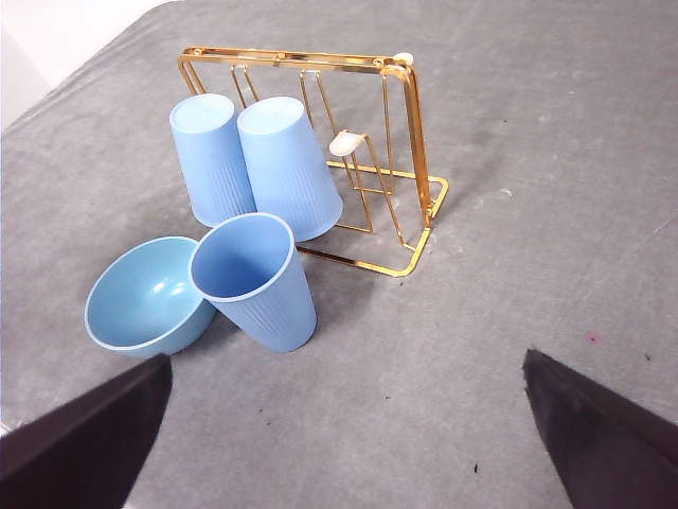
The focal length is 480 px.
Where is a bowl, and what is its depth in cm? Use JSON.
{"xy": [144, 308], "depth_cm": 46.4}
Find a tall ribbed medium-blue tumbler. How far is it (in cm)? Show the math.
Position in the image: (290, 179)
Endpoints: (259, 101), (312, 237)
Size in pixels = sqrt((312 - 259)**2 + (237 - 101)**2) = 146 px
True size ~ 12.6 cm
Distance = focal length * true size / size in pixels = 480 * 12.6 / 146 = 41.4 cm
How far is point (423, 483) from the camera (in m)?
0.329
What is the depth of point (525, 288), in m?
0.402
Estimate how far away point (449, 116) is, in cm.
56.2
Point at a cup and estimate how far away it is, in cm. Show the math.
Position in the image: (246, 269)
Endpoints: (230, 218), (269, 348)
Size in pixels = sqrt((269 - 230)**2 + (348 - 218)**2) = 136 px
True size ~ 11.3 cm
Distance = focal length * true size / size in pixels = 480 * 11.3 / 136 = 39.9 cm
